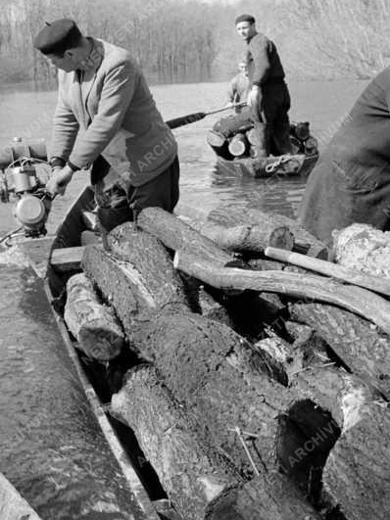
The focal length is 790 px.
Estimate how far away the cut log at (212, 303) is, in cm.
493.0
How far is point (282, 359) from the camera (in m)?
4.36
